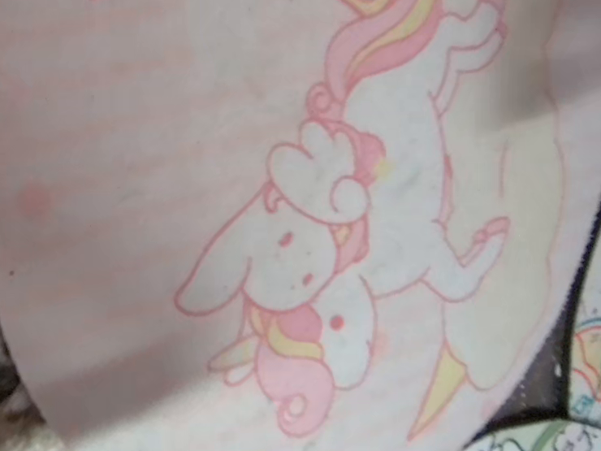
- How far are the moon-print coaster at pixel <259, 59> and the spot at pixel <429, 365> from each other? [inches] Tell me briefly.
- approx 3.7 in
- Quick check: how far is the spot at pixel <275, 1> from the spot at pixel <162, 373>? [inches] Tell me briefly.
- Straight line: 3.0 in.
- Which of the moon-print coaster at pixel <259, 59> or the spot at pixel <429, 365> is the shorter distance from the camera? Answer in a sentence.
- It looks like the moon-print coaster at pixel <259, 59> is nearer.
- Distance of the spot at pixel <265, 71> relative to the spot at pixel <503, 410>? [inches] Tell me briefly.
- Approximately 5.1 in.
- Less than 8 in from the camera: is that where the spot at pixel <275, 1> is?
- yes
- Please tell me whether the spot at pixel <224, 124> or the spot at pixel <399, 342> is farther from the camera. Answer in a sentence.
- The spot at pixel <399, 342> is deeper.
